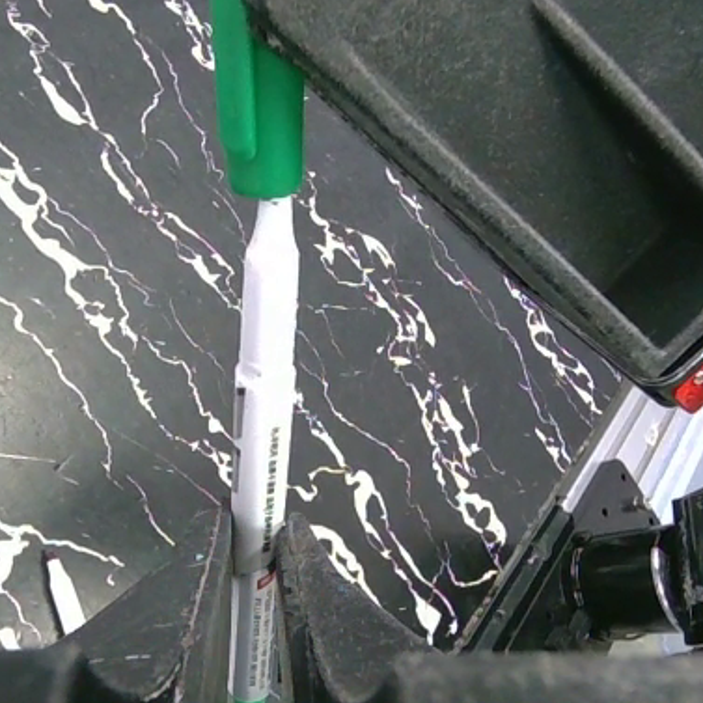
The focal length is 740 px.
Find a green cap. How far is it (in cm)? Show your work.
Location: (261, 86)
Edges: (216, 94), (303, 88)
Size in pixels = sqrt((303 - 216)^2 + (94 - 88)^2) = 87 px
True size: about 1.1 cm
Distance = focal length * true size / size in pixels = 740 * 1.1 / 87 = 9.4 cm
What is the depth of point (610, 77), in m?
0.09
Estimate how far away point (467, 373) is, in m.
0.45
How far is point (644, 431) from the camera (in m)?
0.56
